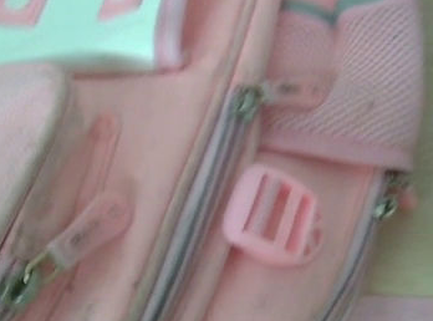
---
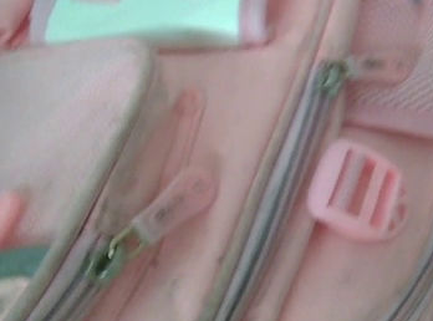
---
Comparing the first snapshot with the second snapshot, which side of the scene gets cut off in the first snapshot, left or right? left
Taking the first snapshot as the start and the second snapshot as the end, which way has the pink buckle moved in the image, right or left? right
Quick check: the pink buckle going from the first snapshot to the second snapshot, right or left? right
